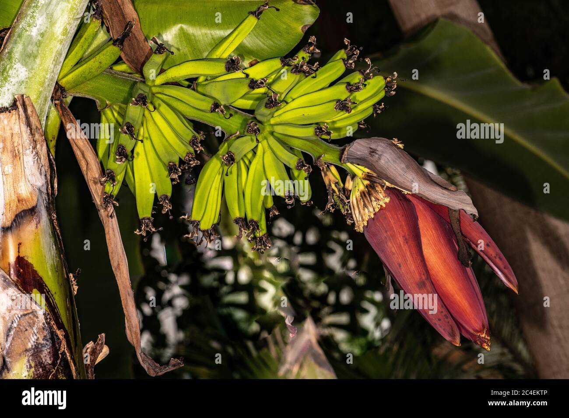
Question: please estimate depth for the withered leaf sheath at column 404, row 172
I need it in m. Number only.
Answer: 0.859

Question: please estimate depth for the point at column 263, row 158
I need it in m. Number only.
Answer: 0.997

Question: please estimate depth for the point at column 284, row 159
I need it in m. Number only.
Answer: 0.970

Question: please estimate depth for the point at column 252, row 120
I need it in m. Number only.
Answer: 0.933

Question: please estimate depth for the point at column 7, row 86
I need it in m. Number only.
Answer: 0.862

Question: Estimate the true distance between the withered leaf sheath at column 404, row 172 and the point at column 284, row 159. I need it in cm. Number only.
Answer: 19.9

